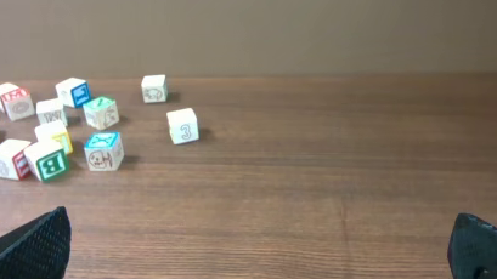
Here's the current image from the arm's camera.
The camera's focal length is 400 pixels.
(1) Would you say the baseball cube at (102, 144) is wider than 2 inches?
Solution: No
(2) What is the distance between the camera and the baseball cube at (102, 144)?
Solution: 41.1 centimetres
